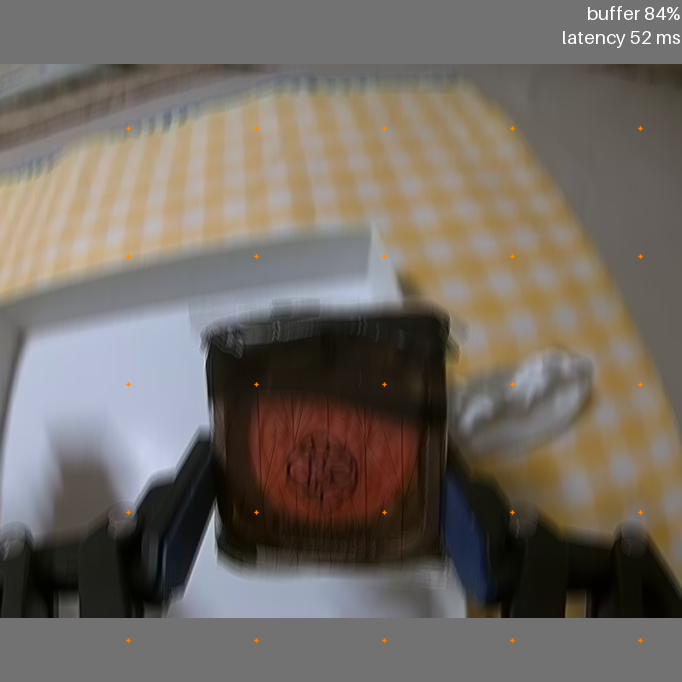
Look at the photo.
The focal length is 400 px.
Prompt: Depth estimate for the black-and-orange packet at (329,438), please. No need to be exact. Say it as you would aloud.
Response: Ten centimetres

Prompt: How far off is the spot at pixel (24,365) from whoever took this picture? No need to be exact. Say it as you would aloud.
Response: Twenty-six centimetres

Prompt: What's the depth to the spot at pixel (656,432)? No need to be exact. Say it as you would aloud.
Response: Twenty-two centimetres

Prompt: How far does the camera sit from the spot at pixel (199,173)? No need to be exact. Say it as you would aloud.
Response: Thirty-five centimetres

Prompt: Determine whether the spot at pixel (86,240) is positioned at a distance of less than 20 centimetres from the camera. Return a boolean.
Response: False

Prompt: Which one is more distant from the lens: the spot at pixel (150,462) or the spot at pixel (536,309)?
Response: The spot at pixel (536,309)

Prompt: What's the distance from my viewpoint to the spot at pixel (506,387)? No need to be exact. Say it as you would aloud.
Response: Twenty-four centimetres

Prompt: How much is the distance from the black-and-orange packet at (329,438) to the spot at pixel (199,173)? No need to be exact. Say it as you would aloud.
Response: Thirty-four centimetres

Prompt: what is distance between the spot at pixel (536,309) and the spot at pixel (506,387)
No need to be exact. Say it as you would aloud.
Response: Seven centimetres

